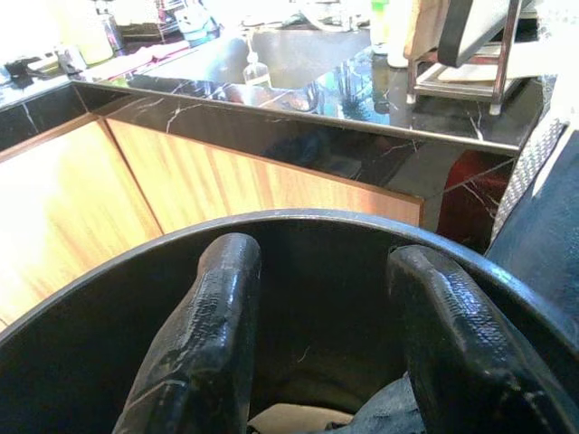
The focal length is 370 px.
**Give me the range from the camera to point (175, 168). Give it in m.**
0.928 m

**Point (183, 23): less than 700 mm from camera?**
No

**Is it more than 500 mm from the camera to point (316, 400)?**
No

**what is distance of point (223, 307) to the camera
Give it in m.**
0.065 m

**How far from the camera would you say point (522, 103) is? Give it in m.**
0.414 m

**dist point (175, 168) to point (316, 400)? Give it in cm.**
76.3 cm

